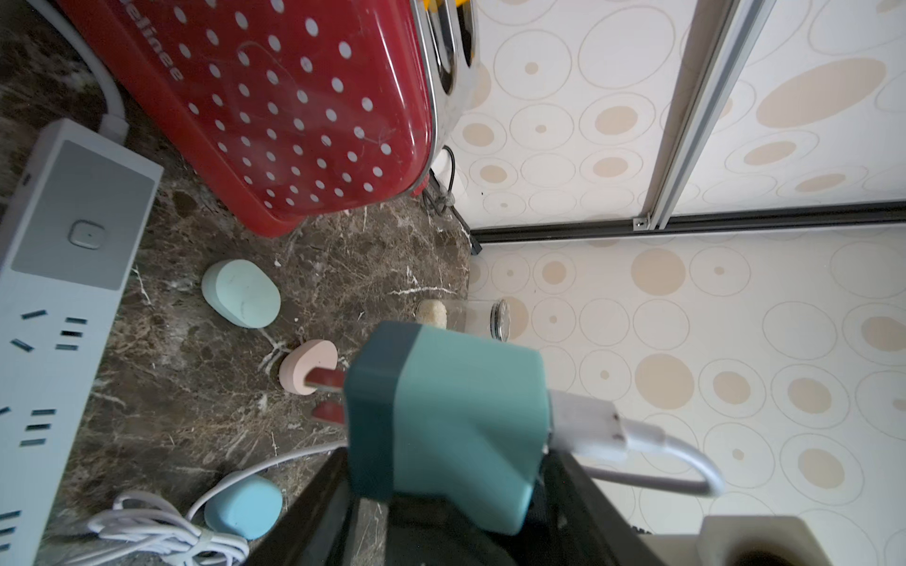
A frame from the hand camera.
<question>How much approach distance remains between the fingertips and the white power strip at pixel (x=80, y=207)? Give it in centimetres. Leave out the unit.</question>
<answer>10.2</answer>
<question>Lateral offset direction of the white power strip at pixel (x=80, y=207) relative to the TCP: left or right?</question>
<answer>left</answer>
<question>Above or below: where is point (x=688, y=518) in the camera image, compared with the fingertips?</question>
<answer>below</answer>
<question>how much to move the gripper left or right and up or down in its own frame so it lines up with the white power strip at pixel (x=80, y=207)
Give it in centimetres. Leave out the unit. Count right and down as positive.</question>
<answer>(-19.2, -4.6)</answer>
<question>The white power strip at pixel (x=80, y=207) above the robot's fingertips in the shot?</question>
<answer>yes</answer>
